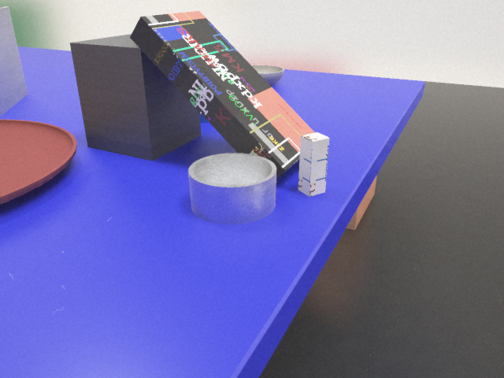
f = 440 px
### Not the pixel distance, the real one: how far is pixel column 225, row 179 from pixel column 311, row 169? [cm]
about 7.9 centimeters

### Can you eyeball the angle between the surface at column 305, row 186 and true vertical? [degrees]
about 0°

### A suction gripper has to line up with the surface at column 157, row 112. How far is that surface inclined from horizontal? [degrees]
about 90°

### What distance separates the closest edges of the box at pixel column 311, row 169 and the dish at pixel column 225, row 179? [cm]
about 2.7 centimeters

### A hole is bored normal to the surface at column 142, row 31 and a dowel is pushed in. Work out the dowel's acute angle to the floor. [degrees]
about 0°

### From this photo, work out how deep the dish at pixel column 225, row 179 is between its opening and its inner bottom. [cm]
about 3.0 centimeters

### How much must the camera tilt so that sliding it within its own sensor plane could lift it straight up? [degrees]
about 25°

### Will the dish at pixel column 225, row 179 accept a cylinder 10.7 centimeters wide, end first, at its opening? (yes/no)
no

